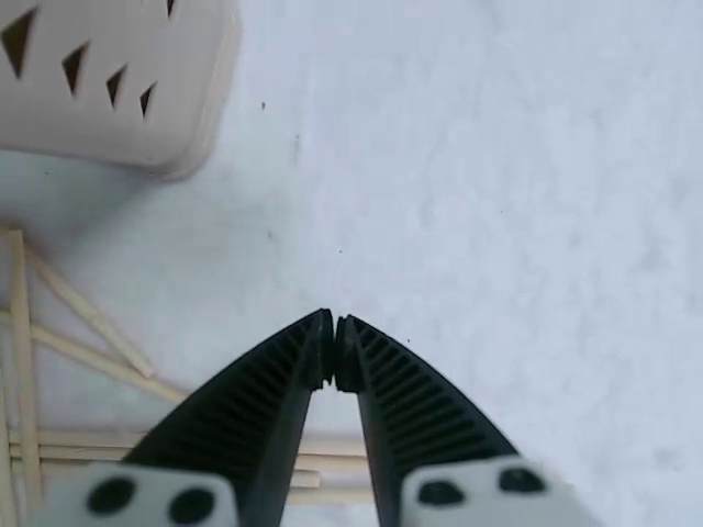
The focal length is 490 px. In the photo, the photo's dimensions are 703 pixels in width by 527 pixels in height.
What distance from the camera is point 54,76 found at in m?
0.095

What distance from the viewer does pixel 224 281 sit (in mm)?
185

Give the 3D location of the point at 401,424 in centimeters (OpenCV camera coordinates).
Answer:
(0.7, 3.0, 9.4)

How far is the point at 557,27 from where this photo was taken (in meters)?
0.167

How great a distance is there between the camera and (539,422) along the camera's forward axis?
183mm

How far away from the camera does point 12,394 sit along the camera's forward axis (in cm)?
19.7

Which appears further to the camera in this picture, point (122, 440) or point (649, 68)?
point (122, 440)

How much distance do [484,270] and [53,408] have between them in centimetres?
17.6

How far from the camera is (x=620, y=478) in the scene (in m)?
0.184

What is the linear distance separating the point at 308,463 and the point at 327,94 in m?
0.137

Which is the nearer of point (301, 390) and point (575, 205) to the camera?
point (301, 390)

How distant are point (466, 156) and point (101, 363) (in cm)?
15.8

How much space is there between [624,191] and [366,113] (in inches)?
3.68

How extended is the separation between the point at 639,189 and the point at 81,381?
21.8 centimetres

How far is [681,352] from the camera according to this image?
0.177 meters

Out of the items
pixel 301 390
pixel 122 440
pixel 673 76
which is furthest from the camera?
pixel 122 440

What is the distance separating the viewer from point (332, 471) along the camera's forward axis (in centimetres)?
19.0

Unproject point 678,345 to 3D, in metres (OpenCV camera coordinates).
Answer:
(0.112, 0.029, 0.177)

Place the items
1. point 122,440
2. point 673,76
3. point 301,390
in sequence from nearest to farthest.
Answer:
point 301,390 < point 673,76 < point 122,440

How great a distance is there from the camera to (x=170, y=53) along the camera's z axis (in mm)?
136

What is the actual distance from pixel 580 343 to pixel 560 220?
0.148 ft

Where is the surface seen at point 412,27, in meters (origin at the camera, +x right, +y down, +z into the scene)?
(0.017, -0.081, 0.170)

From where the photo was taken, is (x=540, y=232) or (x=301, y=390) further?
(x=540, y=232)
